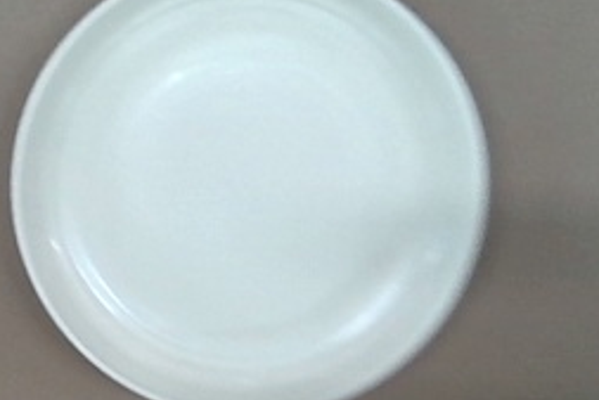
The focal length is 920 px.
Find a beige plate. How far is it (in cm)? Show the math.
Position in the image: (252, 185)
Edge pixels: (10, 186), (488, 186)
Size in the image = 488 - 10 = 478 px
Physical size ≈ 19.9 cm
Depth = focal length * physical size / size in the image = 920 * 19.9 / 478 = 38.3 cm
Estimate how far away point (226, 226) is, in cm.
41.0
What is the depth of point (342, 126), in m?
0.396
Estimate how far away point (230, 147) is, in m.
0.401
